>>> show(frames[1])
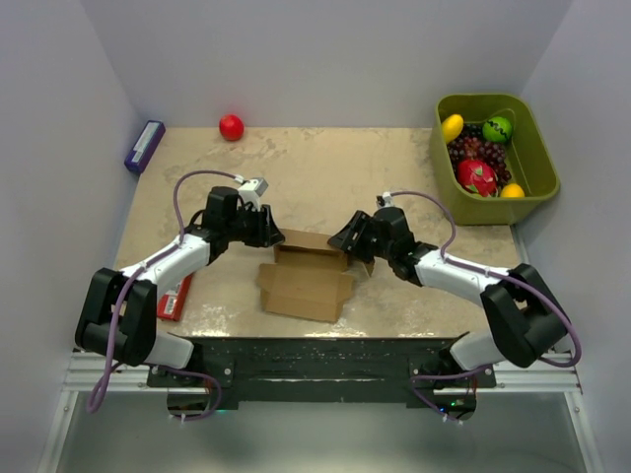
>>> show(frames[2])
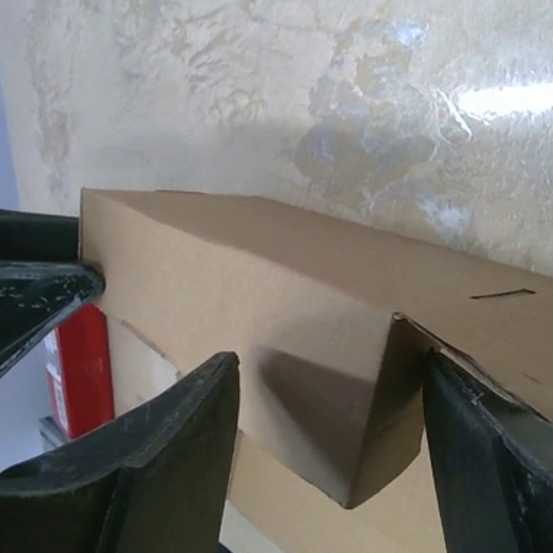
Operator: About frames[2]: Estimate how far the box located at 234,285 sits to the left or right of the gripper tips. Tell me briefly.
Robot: Maybe 2.6 cm left.
